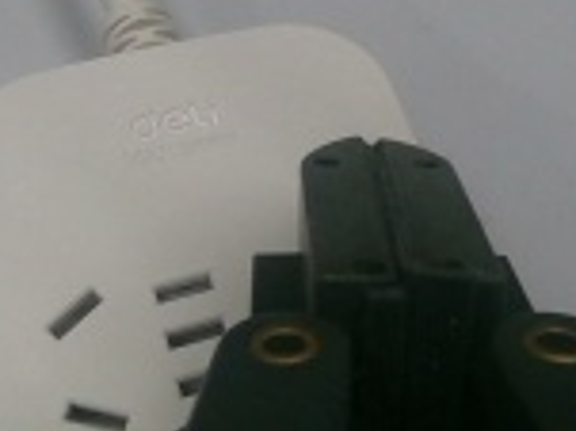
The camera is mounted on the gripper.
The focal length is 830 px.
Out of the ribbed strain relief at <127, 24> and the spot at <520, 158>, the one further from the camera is the spot at <520, 158>.
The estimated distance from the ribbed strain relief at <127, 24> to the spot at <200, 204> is 4 centimeters.
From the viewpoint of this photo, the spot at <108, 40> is 14 centimeters away.
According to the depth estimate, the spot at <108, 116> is 12 centimeters from the camera.
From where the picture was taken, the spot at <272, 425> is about 6 centimeters away.
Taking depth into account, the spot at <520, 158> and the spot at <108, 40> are 8 centimeters apart.
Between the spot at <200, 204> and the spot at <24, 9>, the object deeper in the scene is the spot at <24, 9>.
